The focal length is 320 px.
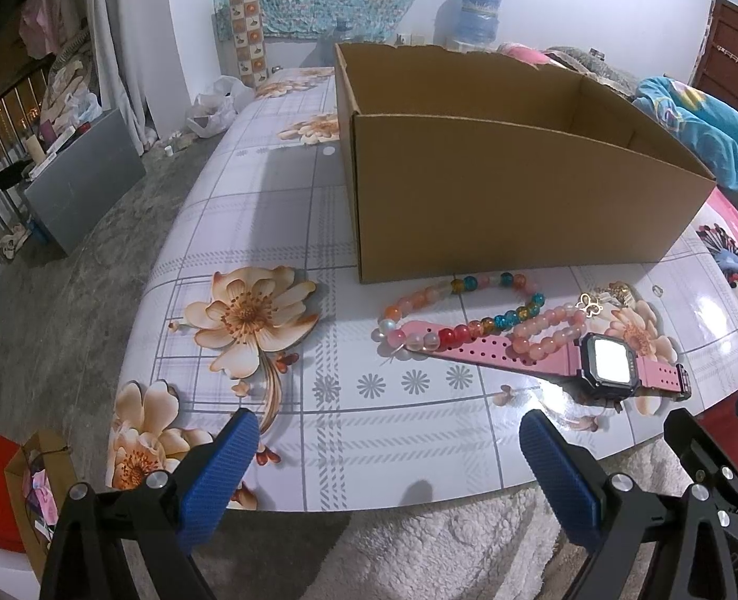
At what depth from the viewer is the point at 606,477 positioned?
57mm

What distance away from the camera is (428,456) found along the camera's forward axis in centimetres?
14.4

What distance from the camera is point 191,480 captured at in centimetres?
6.3

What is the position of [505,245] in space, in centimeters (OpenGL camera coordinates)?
(8.4, 3.5, -18.7)

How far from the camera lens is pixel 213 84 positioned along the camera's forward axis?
1.352 metres

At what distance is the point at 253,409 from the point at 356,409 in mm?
55

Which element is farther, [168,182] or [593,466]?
[168,182]

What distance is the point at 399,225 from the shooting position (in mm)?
168

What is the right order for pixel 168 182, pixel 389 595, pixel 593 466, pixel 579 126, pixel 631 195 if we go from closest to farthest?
pixel 593 466 → pixel 389 595 → pixel 631 195 → pixel 579 126 → pixel 168 182

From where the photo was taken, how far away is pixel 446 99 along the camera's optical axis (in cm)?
29.2

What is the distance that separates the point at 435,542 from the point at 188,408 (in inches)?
6.05

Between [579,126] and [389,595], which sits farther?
[579,126]

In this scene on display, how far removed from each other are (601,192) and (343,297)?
175 millimetres

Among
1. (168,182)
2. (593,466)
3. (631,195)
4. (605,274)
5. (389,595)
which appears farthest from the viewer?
(168,182)

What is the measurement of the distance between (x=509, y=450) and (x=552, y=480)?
77 mm

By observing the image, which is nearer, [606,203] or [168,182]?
[606,203]

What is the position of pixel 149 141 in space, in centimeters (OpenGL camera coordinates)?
(-121.0, 89.0, -131.7)

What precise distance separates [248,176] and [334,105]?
0.652 feet

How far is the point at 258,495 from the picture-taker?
0.131 m

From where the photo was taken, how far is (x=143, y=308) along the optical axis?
200 millimetres

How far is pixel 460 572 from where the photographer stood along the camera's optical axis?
0.401 ft

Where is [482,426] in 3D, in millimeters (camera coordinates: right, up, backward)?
(59, -65, -151)

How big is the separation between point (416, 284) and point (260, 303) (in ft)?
0.328
